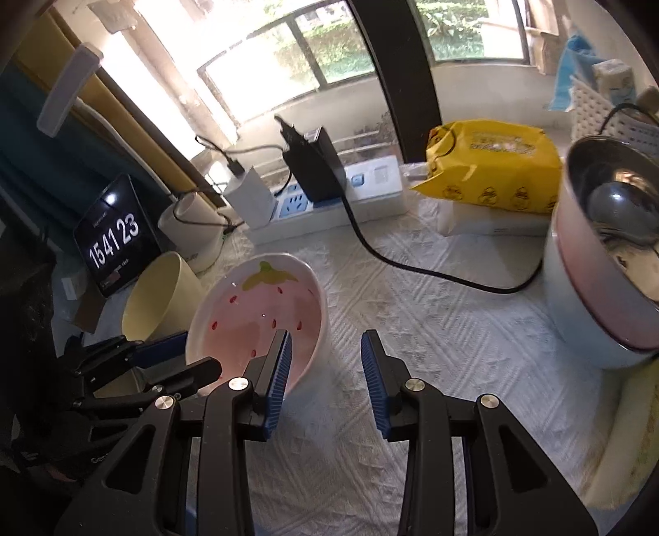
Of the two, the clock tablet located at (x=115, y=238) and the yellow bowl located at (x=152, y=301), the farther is the clock tablet.
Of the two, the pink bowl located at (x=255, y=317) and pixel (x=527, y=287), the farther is the pink bowl located at (x=255, y=317).
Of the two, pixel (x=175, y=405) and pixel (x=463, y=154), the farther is pixel (x=463, y=154).
